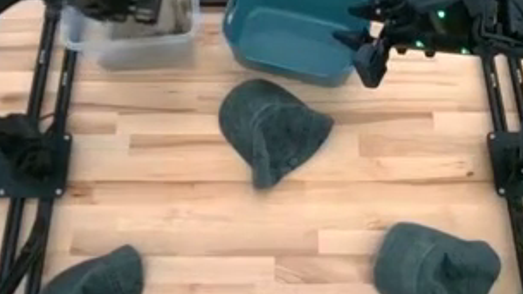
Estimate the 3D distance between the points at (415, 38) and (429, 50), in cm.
2.6
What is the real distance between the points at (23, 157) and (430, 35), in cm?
68.1
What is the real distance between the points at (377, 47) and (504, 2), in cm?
15.8
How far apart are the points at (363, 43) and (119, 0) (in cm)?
37.9
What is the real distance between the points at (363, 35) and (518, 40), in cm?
19.1
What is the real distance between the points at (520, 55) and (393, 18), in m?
0.151
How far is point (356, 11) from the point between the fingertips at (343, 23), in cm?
2.7
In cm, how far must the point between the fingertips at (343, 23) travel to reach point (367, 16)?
3.7
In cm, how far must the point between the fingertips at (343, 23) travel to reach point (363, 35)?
8.4
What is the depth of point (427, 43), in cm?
69.5
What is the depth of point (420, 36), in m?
0.696
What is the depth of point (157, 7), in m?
0.824
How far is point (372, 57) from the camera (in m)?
0.693
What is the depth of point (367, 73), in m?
0.697
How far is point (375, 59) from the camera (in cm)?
69.5
